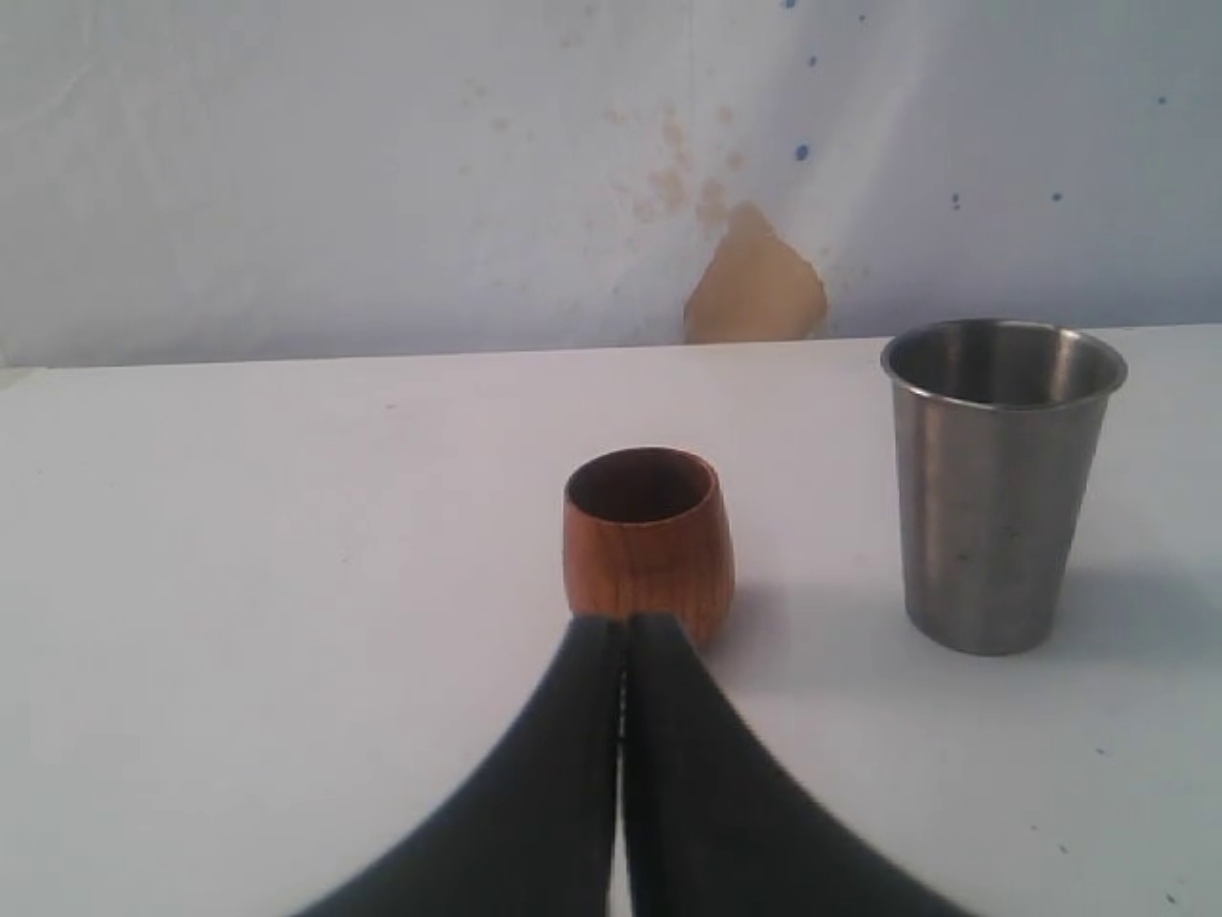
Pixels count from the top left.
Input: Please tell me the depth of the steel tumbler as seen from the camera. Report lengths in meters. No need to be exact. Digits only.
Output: 0.35
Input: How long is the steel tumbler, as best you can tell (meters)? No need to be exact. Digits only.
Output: 0.14
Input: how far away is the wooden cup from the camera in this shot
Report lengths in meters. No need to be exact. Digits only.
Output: 0.38
